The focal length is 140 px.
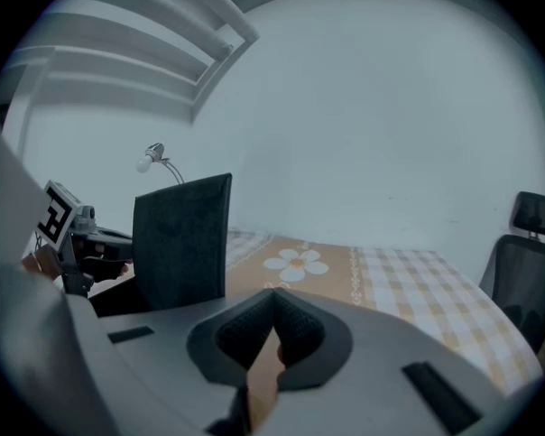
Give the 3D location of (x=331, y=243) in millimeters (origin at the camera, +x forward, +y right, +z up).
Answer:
(483, 223, -95)

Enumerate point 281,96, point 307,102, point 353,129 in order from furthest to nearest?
1. point 281,96
2. point 307,102
3. point 353,129

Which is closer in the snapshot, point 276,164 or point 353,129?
point 353,129

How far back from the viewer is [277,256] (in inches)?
16.22

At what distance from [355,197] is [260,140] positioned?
442 millimetres

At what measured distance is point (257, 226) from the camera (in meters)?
0.623

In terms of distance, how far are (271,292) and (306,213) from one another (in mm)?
442

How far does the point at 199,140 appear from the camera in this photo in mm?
706

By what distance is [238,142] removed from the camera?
588mm

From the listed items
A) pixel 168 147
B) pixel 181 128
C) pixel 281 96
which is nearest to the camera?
pixel 281 96

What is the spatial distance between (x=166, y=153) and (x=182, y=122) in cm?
24.8

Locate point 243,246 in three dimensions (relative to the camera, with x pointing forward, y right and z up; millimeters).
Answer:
(503, -112, -110)

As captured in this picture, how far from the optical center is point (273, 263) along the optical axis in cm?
37.7

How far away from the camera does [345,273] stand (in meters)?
0.295

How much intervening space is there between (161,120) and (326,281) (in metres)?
1.081

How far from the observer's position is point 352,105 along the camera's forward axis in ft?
1.171

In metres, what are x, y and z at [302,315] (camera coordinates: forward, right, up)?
(0.068, 0.018, -0.057)

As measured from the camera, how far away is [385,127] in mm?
326

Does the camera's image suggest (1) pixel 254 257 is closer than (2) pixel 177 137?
Yes

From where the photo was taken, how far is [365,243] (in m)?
0.426

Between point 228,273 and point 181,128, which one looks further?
point 181,128

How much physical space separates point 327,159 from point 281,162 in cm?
17.6

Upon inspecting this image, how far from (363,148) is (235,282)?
555mm
